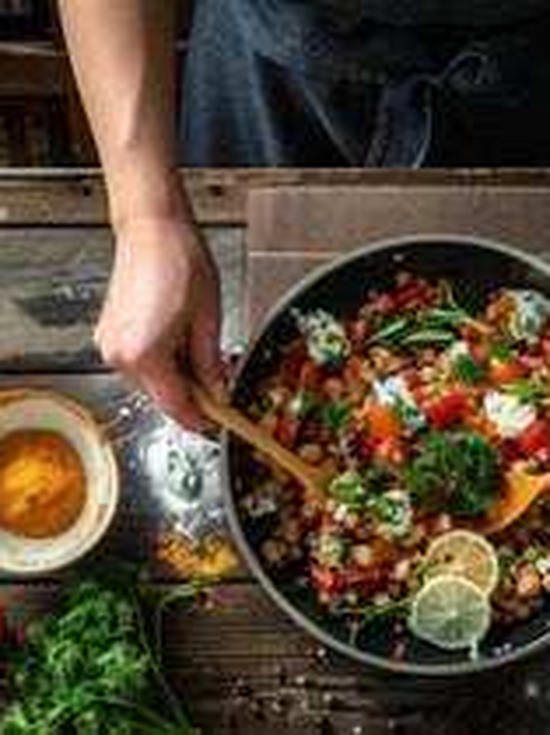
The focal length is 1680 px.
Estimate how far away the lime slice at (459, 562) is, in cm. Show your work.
Edge pixels: (423, 569), (501, 569)
Physical size ≈ 10.2 cm
Size in the image = 501 - 423 = 78 px
Depth = focal length · physical size / size in the image = 1680 · 10.2 / 78 = 219.7 cm
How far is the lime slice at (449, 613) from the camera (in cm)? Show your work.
Edge pixels: (407, 617), (492, 617)
Physical size ≈ 11.1 cm
Size in the image = 492 - 407 = 85 px
Depth = focal length · physical size / size in the image = 1680 · 11.1 / 85 = 219.4 cm
